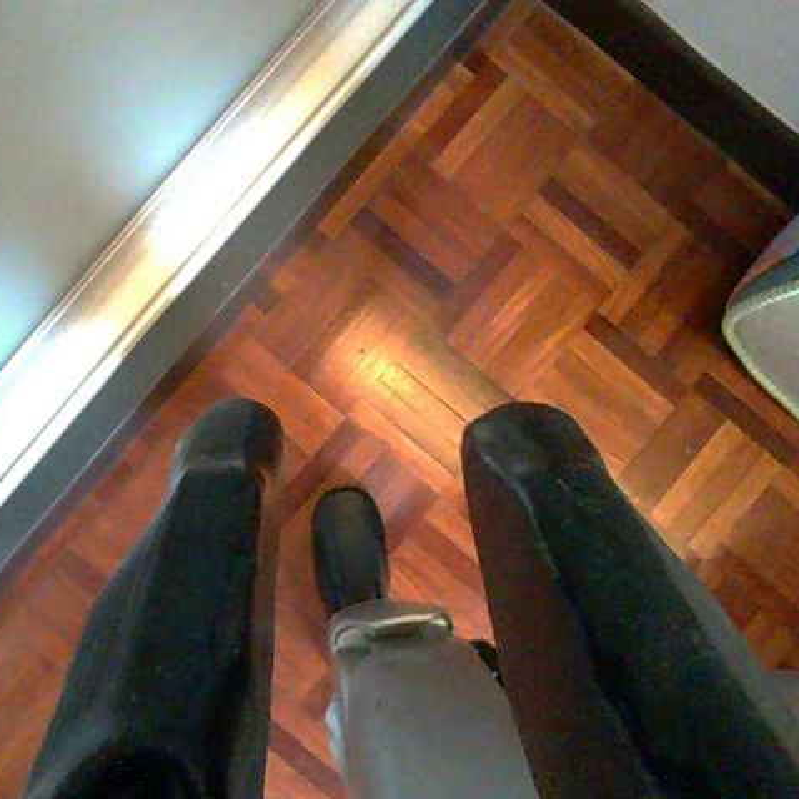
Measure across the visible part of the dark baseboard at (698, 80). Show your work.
Actual span ≈ 5.2 cm
Edge pixels: (676, 109), (712, 65)
Apparent span = √((712 - 676)² + (109 - 65)²) = 57 px
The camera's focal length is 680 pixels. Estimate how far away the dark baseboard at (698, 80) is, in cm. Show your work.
Depth = focal length × actual span / apparent span = 680 × 5.2 / 57 = 62.0 cm
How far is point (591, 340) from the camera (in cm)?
66.5
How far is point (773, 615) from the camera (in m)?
0.657
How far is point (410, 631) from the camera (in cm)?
33.5
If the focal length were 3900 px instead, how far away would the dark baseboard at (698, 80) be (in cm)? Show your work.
Depth = focal length × actual span / apparent span = 3900 × 5.2 / 57 = 355.8 cm
